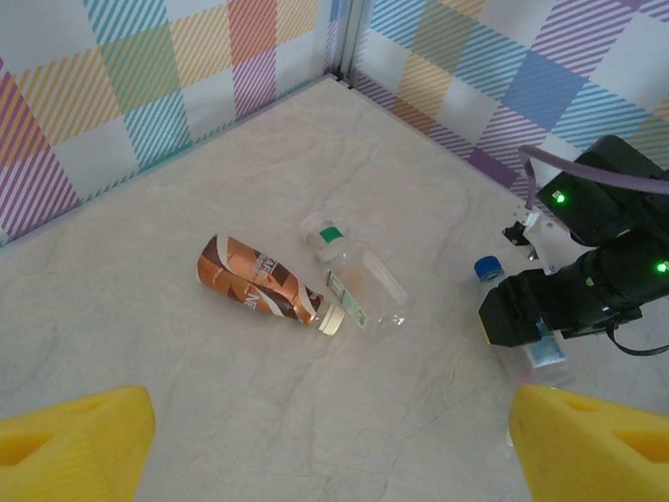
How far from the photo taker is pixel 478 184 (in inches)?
24.94

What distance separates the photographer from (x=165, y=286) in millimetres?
465

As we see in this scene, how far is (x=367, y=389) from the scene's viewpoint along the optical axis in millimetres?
430

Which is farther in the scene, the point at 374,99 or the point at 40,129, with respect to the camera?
the point at 374,99

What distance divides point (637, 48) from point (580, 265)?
331 millimetres

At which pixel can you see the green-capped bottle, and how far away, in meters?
[355,274], 0.474 meters

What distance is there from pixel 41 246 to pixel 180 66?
276 millimetres

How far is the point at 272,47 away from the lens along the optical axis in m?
0.625

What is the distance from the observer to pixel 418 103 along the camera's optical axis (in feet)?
2.411

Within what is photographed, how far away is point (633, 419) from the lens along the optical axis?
72mm

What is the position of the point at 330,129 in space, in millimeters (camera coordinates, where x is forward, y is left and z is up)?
(658, -4, 197)

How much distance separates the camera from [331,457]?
0.389 m

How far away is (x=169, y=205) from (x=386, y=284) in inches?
11.58

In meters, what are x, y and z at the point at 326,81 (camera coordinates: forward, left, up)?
(0.730, 0.003, 0.305)

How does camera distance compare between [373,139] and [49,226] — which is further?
[373,139]

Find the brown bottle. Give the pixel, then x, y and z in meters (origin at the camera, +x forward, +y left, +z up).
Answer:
[256, 277], at (0.426, 0.074, -0.026)

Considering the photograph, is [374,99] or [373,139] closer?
[373,139]

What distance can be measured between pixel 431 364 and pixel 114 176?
469mm

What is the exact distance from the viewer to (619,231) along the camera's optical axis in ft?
1.005
